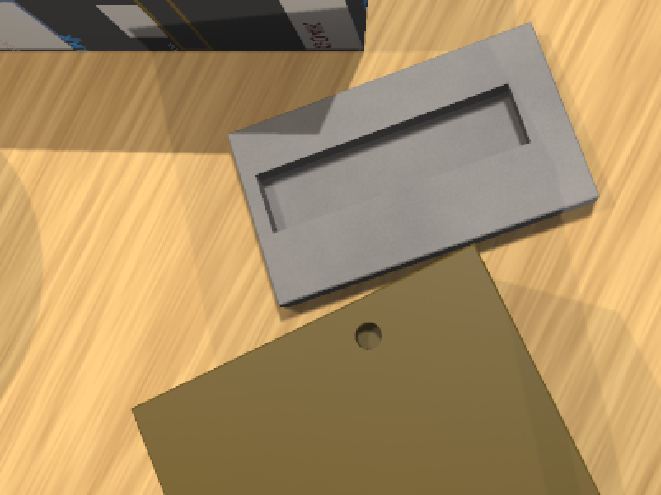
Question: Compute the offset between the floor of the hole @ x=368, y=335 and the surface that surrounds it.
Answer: 0.4 cm

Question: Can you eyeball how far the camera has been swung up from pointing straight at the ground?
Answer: 13 degrees

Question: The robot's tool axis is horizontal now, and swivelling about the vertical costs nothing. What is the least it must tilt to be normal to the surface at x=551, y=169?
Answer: 90 degrees

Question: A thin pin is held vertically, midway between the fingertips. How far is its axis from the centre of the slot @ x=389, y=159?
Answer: 9.5 cm

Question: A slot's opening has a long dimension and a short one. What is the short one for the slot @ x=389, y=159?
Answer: 2.2 cm

